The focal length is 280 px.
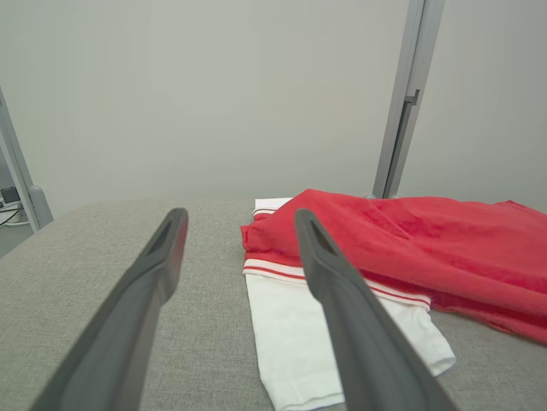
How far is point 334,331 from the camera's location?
0.072 meters

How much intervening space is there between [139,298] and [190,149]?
704 mm

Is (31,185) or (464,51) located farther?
(31,185)

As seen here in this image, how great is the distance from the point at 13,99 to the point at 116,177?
33.8 cm

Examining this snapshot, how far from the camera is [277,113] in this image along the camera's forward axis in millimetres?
672

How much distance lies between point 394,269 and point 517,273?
13.4 centimetres

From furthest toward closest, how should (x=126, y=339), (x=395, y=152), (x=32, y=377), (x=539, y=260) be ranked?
(x=395, y=152) → (x=539, y=260) → (x=32, y=377) → (x=126, y=339)

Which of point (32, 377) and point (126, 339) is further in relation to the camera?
point (32, 377)

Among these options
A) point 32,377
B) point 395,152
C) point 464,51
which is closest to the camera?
point 32,377

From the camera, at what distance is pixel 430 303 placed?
0.251 m

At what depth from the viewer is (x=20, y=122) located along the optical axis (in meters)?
0.698

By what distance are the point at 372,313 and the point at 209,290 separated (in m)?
0.225

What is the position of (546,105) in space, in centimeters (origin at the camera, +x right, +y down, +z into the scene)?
(62.2, -22.8, 65.2)

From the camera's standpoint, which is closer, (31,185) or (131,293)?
(131,293)

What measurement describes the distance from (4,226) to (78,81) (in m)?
0.808

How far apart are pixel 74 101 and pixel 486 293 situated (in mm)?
880

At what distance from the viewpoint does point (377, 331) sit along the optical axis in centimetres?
6.4

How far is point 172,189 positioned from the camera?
2.554 feet

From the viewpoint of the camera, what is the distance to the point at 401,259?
0.798ft

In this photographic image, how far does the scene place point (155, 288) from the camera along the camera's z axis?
71 millimetres

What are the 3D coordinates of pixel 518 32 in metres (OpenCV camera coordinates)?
(0.511, -0.360, 0.583)

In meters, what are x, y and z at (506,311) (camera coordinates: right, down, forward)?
(0.189, 0.086, 0.238)

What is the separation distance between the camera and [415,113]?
2.205 ft
